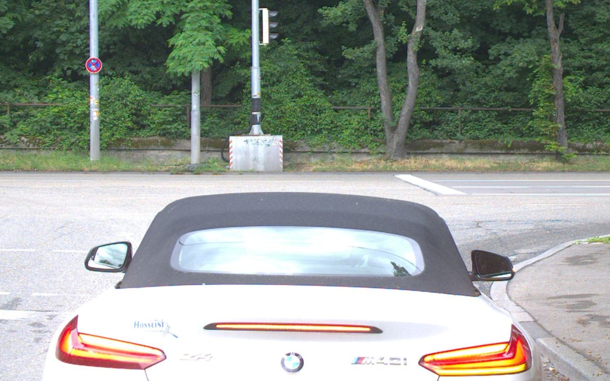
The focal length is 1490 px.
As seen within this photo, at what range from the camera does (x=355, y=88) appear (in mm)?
43859

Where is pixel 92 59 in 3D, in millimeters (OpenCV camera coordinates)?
(-6098, -3728, 42620)

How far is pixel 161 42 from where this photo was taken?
142 feet

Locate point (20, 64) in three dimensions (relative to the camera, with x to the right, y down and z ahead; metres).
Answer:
(-8.52, -3.75, 44.50)

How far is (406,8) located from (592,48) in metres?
6.67

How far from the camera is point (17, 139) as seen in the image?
40.9 metres

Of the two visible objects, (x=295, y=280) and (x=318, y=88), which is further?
(x=318, y=88)

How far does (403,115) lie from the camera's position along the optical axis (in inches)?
1594

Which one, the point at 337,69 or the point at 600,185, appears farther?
the point at 337,69

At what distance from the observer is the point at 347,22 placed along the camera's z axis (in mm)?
41334

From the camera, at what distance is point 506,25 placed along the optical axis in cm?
4171

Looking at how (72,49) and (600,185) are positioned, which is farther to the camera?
(72,49)

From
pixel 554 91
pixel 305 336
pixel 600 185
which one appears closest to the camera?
pixel 305 336

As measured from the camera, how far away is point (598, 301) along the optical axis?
13610mm

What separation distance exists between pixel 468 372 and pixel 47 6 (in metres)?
38.3

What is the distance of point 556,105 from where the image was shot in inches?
1578

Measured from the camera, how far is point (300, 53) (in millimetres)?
41331

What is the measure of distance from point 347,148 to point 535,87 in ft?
18.1

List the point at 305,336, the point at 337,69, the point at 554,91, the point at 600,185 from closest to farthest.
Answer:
the point at 305,336 → the point at 600,185 → the point at 554,91 → the point at 337,69

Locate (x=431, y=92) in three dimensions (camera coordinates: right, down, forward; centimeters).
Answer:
(352, -270, 4134)

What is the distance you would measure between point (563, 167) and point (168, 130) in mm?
10880

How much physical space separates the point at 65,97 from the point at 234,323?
37.3 meters

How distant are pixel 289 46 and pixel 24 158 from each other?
8.61 meters
